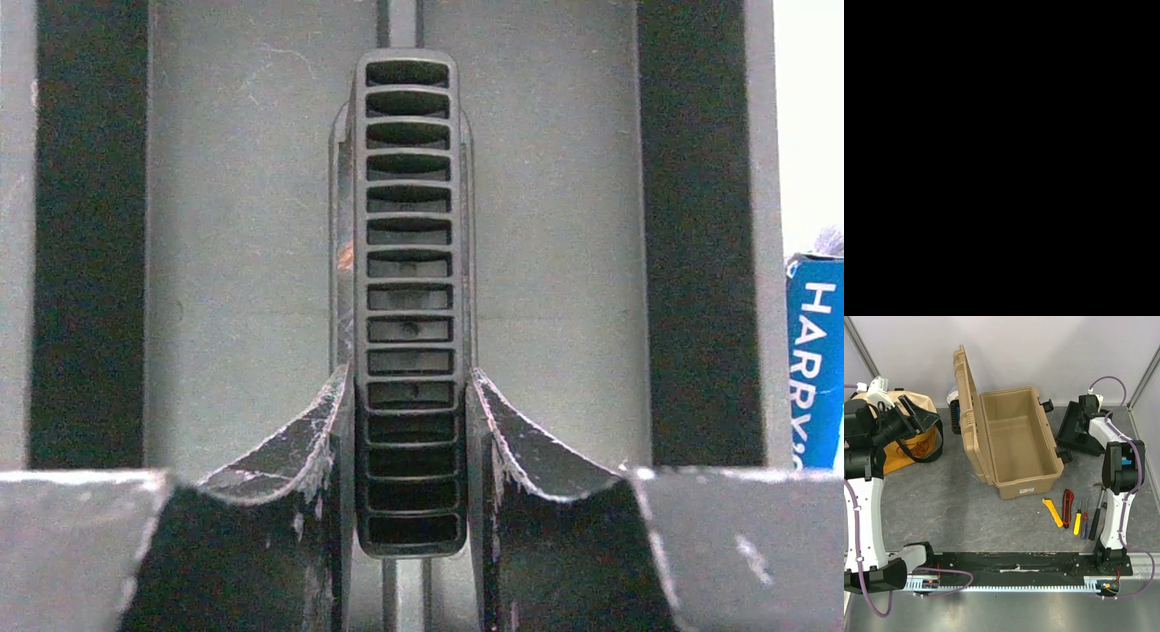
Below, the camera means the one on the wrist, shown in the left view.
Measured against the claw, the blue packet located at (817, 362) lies right.
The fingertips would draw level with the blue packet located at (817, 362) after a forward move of 2.5 centimeters.
